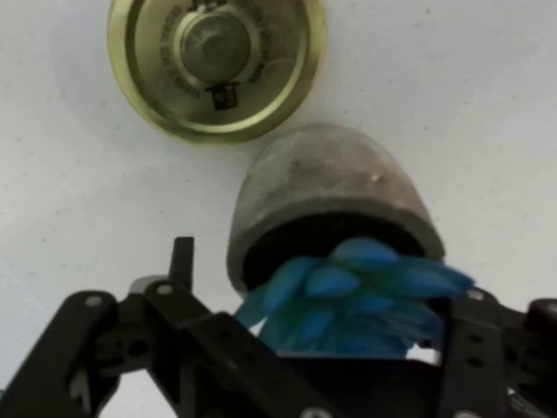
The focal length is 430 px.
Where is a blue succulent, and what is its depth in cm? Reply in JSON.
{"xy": [339, 302], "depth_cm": 11.0}
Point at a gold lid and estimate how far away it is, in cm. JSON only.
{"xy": [216, 58], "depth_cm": 13.5}
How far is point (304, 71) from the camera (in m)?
0.137
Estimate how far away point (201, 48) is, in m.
0.133
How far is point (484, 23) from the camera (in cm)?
13.4
